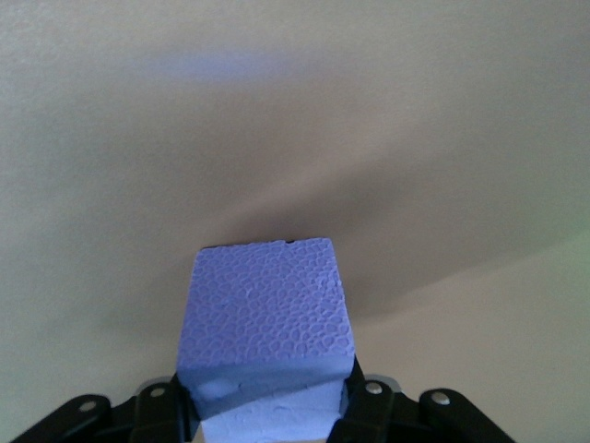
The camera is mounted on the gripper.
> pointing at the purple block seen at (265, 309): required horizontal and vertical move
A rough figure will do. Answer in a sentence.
You point straight at the purple block seen at (265, 309) after moving 0 cm to the left and 3 cm up.
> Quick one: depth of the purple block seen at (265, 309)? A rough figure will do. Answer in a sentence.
The purple block seen at (265, 309) is at a depth of 13 cm.
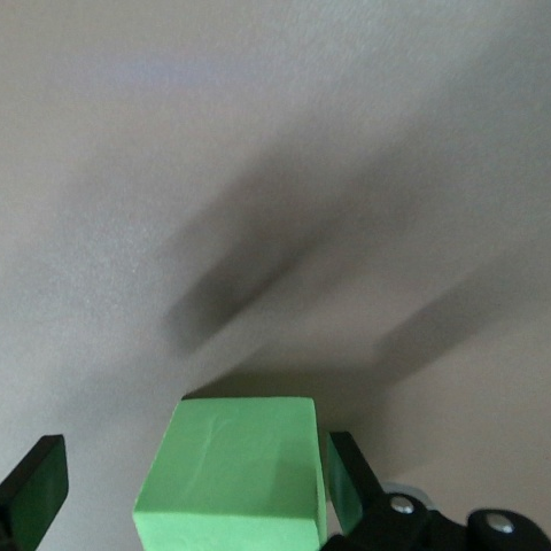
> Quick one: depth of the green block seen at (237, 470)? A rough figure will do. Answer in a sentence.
The green block seen at (237, 470) is at a depth of 15 cm.
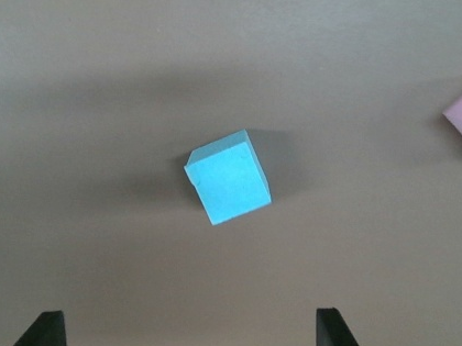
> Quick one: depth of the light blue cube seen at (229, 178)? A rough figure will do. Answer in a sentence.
The light blue cube seen at (229, 178) is at a depth of 38 cm.
